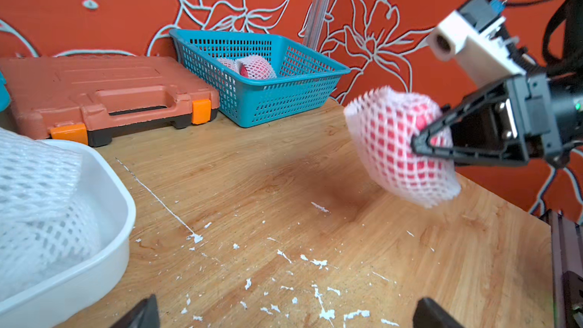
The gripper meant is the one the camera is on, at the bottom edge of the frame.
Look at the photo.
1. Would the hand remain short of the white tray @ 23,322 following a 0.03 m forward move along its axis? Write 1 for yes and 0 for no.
1
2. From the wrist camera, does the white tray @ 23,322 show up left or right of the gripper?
left
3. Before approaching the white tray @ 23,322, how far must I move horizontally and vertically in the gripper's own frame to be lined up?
left 0.170 m; down 0.071 m
